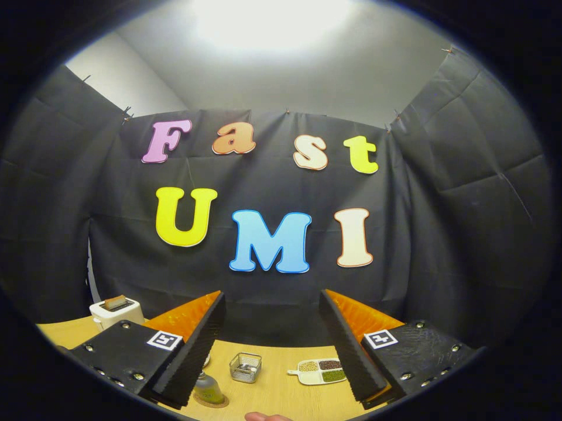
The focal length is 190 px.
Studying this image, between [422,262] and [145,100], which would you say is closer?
[422,262]

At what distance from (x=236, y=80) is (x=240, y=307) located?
2499 mm

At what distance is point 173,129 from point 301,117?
2.549 ft

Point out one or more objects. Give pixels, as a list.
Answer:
- small greenish bottle (207, 387)
- small wire basket (245, 366)
- white toaster (115, 309)
- wooden table (276, 391)

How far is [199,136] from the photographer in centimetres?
91.7

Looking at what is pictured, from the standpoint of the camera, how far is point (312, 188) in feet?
2.79

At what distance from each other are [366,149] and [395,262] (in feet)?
2.24

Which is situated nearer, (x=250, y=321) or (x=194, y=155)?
(x=250, y=321)

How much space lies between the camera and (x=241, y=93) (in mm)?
1879

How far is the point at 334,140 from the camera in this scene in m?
0.95

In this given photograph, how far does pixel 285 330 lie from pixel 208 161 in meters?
0.96

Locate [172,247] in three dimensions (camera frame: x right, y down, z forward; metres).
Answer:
(-0.489, 0.185, 0.753)

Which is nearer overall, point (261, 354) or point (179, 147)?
point (261, 354)

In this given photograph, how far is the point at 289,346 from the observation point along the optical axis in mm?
645

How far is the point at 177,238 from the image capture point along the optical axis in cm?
76.2

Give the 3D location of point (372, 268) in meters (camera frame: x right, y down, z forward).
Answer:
(0.407, 0.289, 0.743)

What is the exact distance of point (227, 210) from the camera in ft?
2.65

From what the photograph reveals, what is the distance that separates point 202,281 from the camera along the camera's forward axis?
2.357ft
